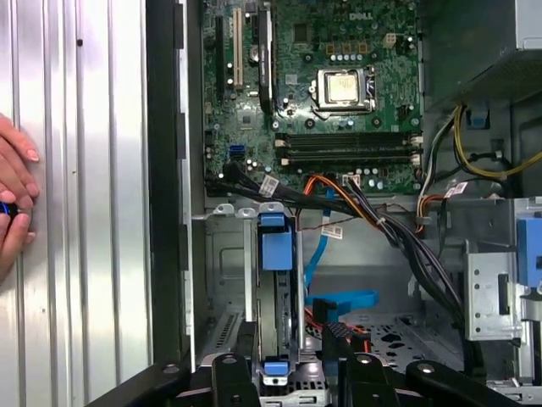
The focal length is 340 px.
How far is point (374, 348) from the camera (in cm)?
32.3
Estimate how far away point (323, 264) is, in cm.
39.8
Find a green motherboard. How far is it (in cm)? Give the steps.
Pixel: (313, 80)
Endpoints: (205, 97), (420, 97)
Span in the image = 420 − 205 = 215 px
Actual span ≈ 24.5 cm
Distance = focal length × actual span ÷ span in the image = 340 × 24.5 ÷ 215 = 38.7 cm
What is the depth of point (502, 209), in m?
0.244
